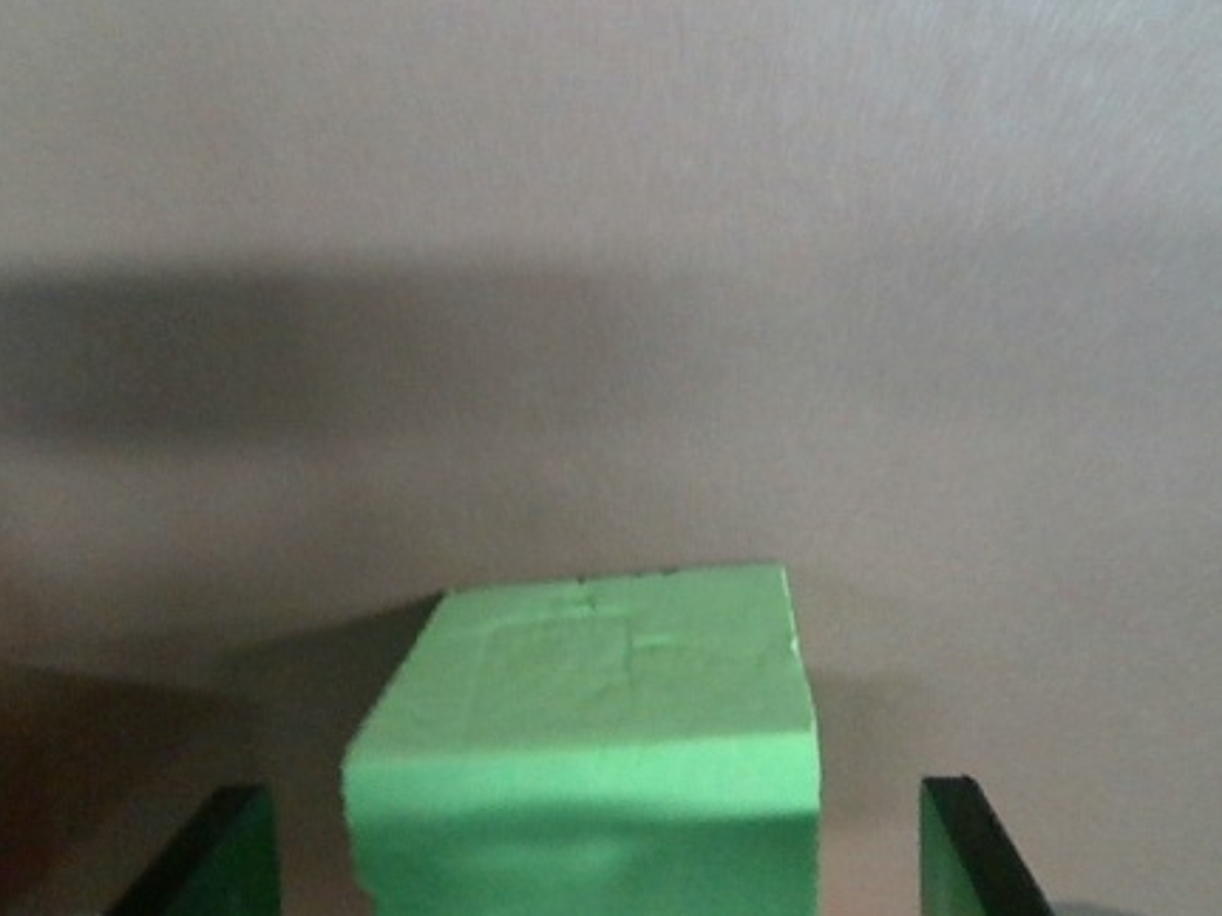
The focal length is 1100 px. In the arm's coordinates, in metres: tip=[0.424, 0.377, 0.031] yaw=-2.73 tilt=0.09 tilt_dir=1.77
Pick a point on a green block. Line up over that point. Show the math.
Green block: at (588, 820)
Going straight down, the gripper lands at: (600, 795)
Offset right in the picture ~ 0.002 m
Offset up in the picture ~ 0.017 m, after correcting for the viewing angle (in raw pixels, the point is below the landing spot)
Picture right, in the arm's axes = (cos(yaw), sin(yaw)) = (cos(-2.73), sin(-2.73)) = (-0.916, -0.400)
Picture up, in the arm's axes = (-sin(yaw), cos(yaw)) = (0.400, -0.916)
Move = offset right * picture right + offset up * picture up = 0.002 * (-0.916, -0.400) + 0.017 * (0.400, -0.916) = (0.005, -0.016) m
New position = tip + move = (0.424, 0.377) + (0.005, -0.016) = (0.429, 0.361) m
Length of the move = sqrt(0.005**2 + (-0.016)**2) = 0.017 m
Lined up to begin with (within 0.02 m)? 0.017 < 0.02, so yes
